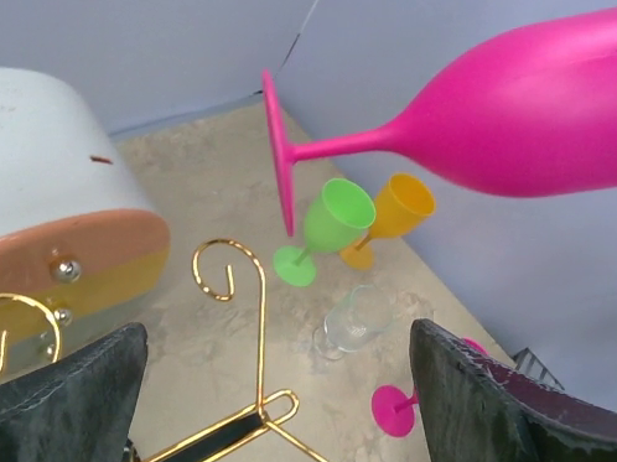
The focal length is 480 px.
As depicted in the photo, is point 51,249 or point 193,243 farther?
point 193,243

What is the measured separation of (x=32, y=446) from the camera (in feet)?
0.265

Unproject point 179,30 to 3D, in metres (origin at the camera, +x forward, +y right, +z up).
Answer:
(0.703, -0.188, 0.290)

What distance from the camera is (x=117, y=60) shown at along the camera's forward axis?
65.7 centimetres

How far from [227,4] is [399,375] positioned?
626mm

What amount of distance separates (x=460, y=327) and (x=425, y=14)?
21.27 inches

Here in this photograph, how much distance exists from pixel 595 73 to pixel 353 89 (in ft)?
2.505

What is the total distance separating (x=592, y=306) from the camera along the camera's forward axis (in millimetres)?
801

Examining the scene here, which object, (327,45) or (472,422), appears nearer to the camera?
(472,422)

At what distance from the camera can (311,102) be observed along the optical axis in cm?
99.4

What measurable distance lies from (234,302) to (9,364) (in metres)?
0.290

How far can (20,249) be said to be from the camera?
0.327 meters

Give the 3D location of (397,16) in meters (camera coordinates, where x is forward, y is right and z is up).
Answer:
(0.827, 0.150, 0.362)

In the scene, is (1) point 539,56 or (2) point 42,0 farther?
(2) point 42,0

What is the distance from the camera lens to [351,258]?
830 mm

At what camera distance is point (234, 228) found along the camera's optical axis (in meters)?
0.752

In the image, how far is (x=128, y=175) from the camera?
0.426m

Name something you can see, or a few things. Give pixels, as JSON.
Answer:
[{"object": "pink wine glass", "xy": [545, 109]}]
